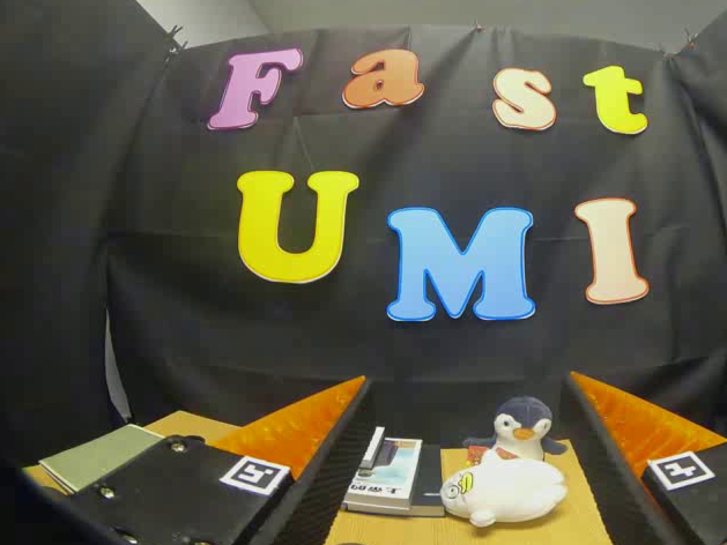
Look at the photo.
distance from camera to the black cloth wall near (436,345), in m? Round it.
0.89 meters
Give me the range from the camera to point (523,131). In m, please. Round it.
0.89 meters
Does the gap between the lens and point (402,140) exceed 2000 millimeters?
no
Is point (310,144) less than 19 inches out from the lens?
no
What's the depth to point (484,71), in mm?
935 millimeters
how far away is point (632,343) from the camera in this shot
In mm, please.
749 millimeters
